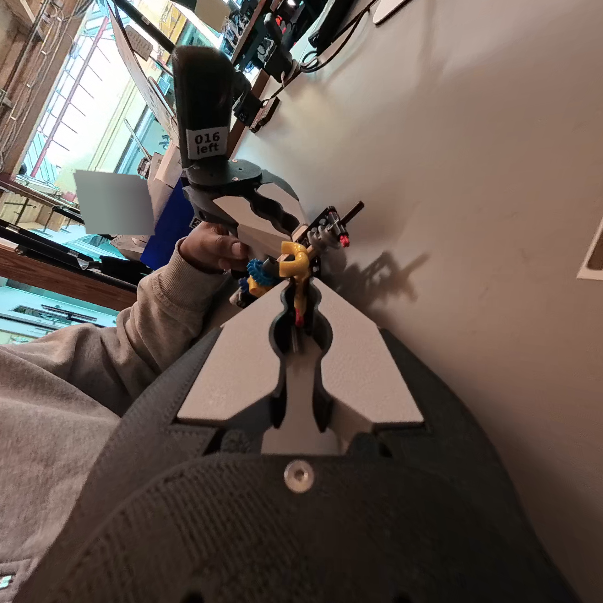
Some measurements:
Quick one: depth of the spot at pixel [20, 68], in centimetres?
405.5 cm

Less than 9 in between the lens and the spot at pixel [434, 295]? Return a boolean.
true

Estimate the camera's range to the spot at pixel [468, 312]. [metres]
0.116 m

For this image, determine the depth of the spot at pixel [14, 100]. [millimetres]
4129 mm

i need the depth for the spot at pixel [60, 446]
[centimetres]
24.0 cm

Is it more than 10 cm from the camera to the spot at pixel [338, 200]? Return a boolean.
true

